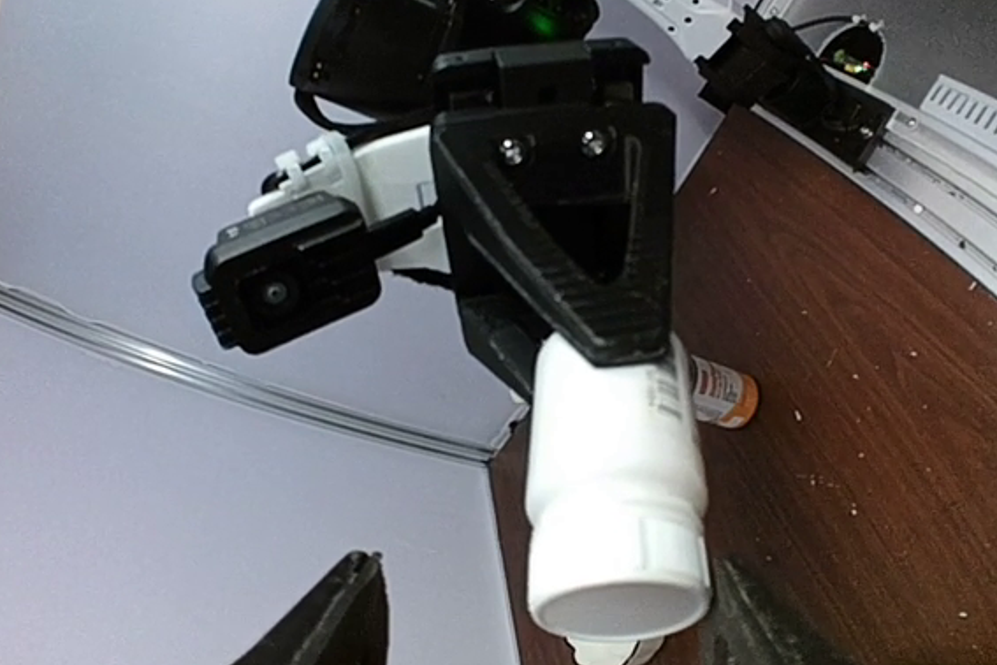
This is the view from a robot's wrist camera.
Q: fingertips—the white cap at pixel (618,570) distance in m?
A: 0.024 m.
